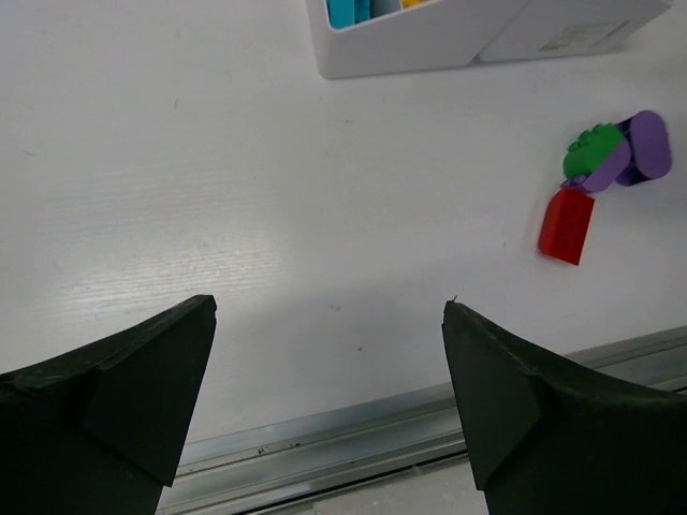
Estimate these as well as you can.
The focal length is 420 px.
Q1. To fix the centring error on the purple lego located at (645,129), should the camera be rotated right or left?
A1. right

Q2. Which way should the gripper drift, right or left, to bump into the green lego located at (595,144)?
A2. right

